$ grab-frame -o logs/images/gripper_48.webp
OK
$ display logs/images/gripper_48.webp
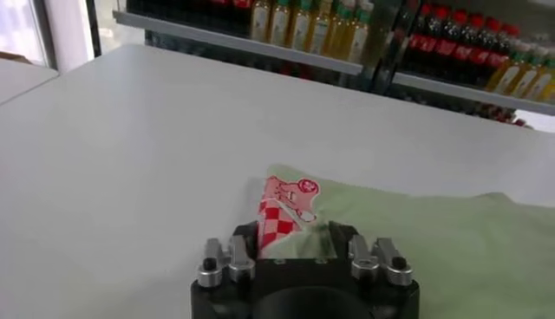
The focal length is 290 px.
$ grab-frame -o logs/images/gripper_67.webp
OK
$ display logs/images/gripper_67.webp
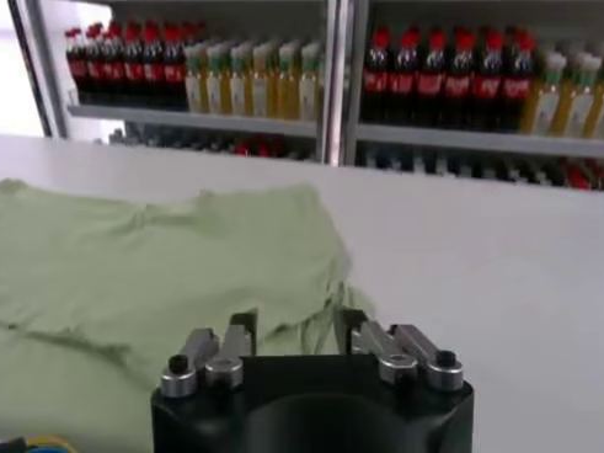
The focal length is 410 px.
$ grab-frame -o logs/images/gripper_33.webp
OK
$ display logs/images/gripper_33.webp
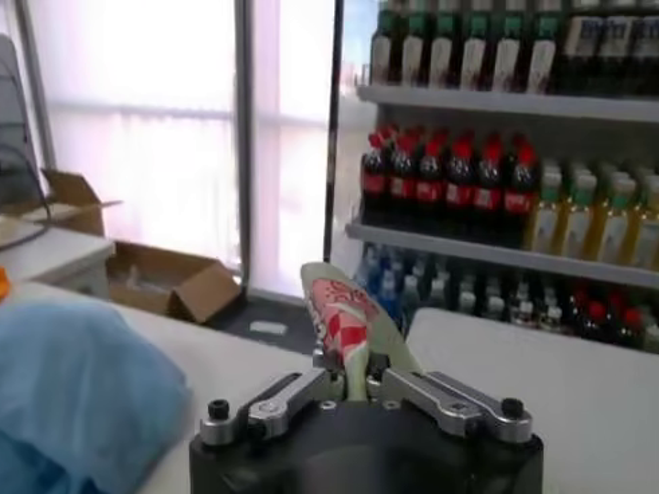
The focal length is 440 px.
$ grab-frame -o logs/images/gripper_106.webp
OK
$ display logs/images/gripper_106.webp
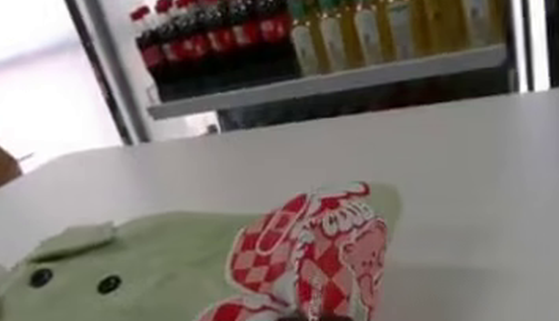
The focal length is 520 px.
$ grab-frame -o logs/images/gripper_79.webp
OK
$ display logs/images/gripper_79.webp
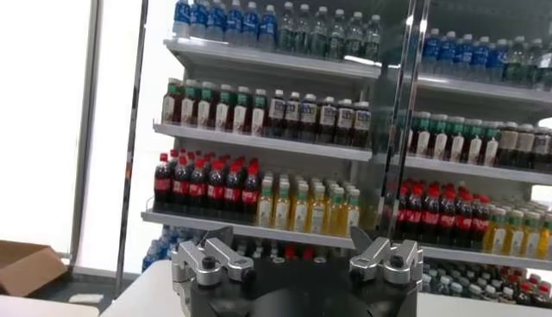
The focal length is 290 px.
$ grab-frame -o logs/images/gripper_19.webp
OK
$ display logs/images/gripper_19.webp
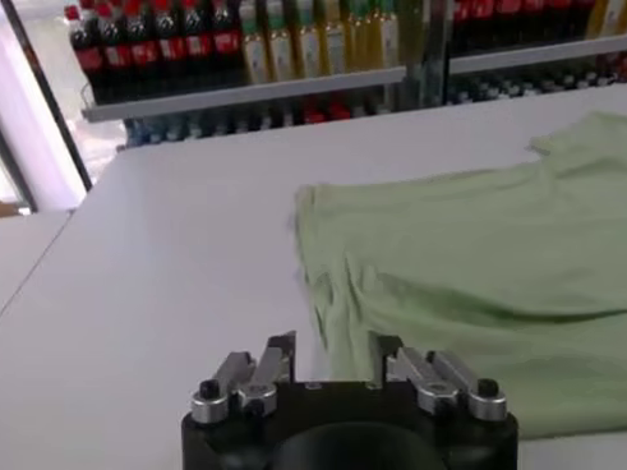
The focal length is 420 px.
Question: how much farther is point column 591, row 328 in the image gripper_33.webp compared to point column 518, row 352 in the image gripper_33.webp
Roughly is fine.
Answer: 52 centimetres

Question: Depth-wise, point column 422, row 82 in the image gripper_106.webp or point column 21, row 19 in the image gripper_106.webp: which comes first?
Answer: point column 422, row 82 in the image gripper_106.webp

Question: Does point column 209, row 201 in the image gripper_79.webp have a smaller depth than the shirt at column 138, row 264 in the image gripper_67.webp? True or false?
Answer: false

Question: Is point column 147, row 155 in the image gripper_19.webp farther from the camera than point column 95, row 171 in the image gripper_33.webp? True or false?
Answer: false

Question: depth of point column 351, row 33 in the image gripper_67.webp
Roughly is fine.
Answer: 101 centimetres

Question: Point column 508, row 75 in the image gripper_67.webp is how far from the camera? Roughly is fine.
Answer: 104 centimetres

